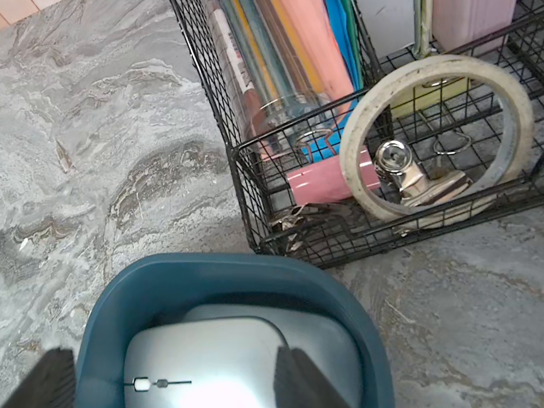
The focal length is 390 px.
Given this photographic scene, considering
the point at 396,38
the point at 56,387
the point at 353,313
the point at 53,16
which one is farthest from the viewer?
the point at 53,16

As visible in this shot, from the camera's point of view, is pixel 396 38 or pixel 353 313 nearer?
pixel 353 313

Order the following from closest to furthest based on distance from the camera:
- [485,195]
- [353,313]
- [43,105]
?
1. [353,313]
2. [485,195]
3. [43,105]

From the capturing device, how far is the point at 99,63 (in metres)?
0.422

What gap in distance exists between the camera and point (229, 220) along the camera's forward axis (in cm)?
30.9

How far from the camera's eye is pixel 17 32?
0.511m

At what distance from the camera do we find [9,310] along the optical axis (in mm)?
328

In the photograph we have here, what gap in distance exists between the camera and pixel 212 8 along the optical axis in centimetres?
32.4

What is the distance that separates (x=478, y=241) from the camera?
0.865ft

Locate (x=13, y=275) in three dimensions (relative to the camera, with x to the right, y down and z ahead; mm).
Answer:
(-248, 67, 341)

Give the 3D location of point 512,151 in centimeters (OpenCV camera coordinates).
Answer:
(12.1, -2.9, 24.1)

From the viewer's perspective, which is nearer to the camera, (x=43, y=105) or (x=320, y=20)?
(x=320, y=20)

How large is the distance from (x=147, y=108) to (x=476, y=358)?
30.6 cm

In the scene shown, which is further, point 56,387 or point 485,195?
point 485,195

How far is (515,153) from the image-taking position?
0.791 feet

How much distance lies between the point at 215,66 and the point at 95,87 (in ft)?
0.652

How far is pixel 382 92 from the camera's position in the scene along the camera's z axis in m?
0.212

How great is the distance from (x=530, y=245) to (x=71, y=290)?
318 millimetres

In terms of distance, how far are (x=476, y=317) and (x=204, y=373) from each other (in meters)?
0.148

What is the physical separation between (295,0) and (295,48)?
0.034 metres

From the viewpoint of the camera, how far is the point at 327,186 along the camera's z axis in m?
0.256

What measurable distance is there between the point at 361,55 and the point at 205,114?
0.158 metres

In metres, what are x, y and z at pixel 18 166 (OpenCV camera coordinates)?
(-0.290, -0.038, 0.396)
